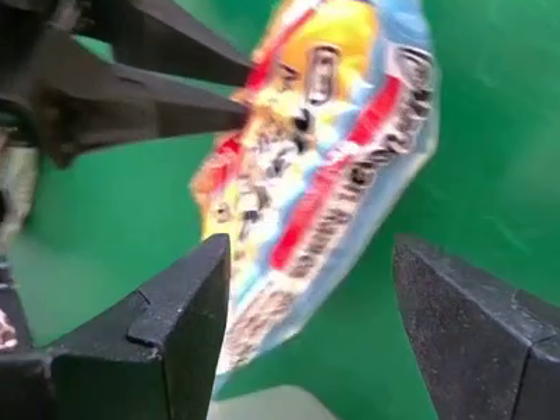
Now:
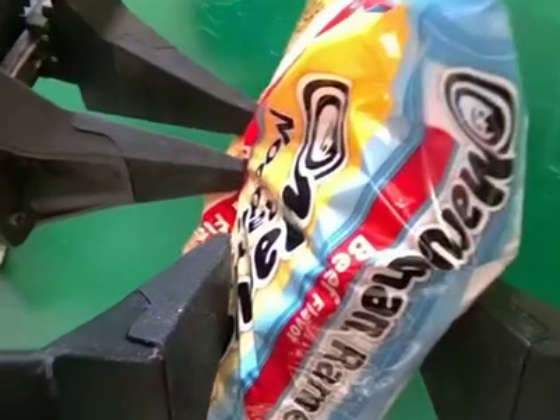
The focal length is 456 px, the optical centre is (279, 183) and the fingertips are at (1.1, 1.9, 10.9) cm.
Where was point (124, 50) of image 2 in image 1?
[152, 17]
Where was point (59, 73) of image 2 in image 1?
[95, 31]
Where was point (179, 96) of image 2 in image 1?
[195, 55]
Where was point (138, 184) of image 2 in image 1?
[164, 123]
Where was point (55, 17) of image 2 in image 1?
out of view
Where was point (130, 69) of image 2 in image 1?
[156, 32]
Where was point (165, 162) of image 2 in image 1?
[187, 105]
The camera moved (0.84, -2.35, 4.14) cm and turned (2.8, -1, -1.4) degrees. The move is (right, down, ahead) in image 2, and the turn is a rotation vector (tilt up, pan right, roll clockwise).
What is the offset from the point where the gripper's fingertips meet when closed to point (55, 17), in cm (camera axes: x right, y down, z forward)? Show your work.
In image 1: out of view, so can't triangulate
Estimated depth ~ 14.4 cm
Right of the camera = (x - centre x) * depth / focal length = (55 - 279) * 14.4 / 456 = -7.1 cm
Down from the camera = (y - centre y) * depth / focal length = (17 - 183) * 14.4 / 456 = -5.2 cm
From the fingertips = (right, down, depth) - fingertips = (-7.1, -5.2, 14.4) - (1.1, 1.9, 10.9) = (-8.2, -7.1, 3.5) cm
Between the fingers? no
